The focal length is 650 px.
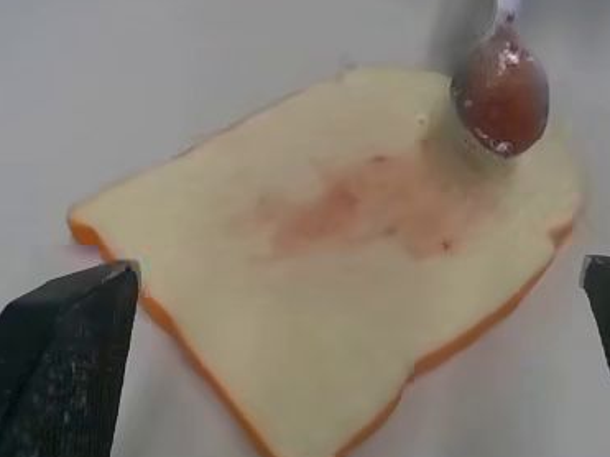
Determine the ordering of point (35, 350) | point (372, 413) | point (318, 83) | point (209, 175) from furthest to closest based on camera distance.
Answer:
point (318, 83) > point (209, 175) > point (372, 413) > point (35, 350)

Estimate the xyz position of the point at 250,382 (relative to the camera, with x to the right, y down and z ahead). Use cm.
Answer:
(-1.3, 3.8, 16.0)

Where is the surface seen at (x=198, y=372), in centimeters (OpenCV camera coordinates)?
(-2.8, 3.8, 17.2)

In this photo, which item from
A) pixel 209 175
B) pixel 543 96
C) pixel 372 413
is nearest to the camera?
pixel 372 413

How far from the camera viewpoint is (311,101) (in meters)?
0.232

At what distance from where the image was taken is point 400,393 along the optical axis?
0.160 m

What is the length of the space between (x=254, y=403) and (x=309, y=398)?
0.53 inches

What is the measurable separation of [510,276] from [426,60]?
117 millimetres

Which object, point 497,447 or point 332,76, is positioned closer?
point 497,447

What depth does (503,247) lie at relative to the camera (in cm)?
18.6

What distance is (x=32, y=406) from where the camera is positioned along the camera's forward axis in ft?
0.211

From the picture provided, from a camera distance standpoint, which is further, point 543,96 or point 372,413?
point 543,96

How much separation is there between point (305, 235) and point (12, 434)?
13.4cm

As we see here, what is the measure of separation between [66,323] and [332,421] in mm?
92

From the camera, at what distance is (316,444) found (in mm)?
149

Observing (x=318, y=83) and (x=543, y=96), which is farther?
(x=318, y=83)

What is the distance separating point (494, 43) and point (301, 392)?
11.1cm

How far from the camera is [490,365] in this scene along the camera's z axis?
172mm

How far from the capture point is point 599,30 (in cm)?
27.5

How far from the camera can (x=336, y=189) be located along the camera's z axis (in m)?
0.202

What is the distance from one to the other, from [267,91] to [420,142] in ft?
0.227

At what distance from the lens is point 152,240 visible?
0.191m

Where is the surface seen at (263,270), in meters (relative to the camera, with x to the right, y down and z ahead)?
(-0.011, 0.012, 0.182)
